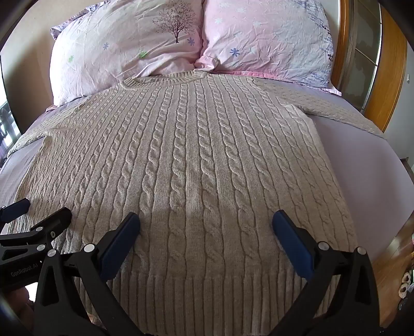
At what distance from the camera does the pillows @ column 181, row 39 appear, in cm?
31.0cm from the camera.

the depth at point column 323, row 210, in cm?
I'd say 11.2cm.

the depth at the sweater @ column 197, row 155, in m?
Close to 0.159m.

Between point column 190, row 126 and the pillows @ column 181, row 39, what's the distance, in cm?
Approximately 31.0cm.

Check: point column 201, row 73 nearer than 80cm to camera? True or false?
True.

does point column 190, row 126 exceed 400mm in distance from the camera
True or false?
False.

